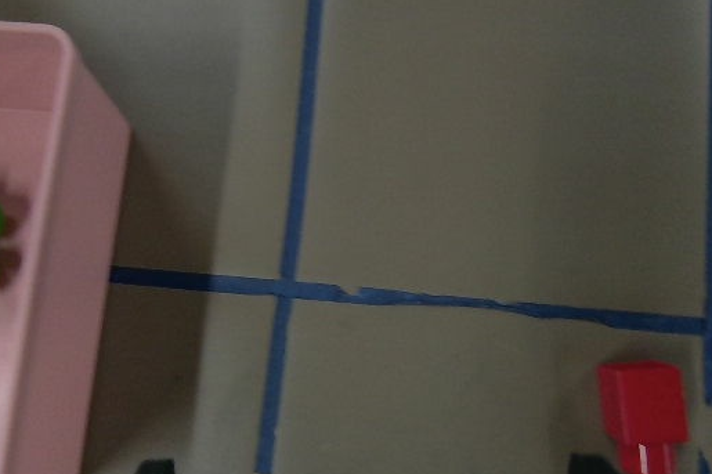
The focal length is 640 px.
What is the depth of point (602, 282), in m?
0.362
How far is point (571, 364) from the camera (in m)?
0.358
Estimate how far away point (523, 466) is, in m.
0.353
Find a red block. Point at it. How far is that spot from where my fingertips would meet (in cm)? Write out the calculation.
Where the fingertips would meet: pixel (368, 471), depth ≈ 16.0 cm
Red block: pixel (642, 393), depth ≈ 32.2 cm
Ahead = object depth − fingertip depth = 32.2 − 16.0 = 16.2 cm
Right of the fingertips ≈ 14.9 cm
Down from the fingertips ≈ 1.9 cm
Straight-line distance = √(ahead² + right² + down²) = √(16.2² + 14.9² + 1.9²) = 22.1 cm
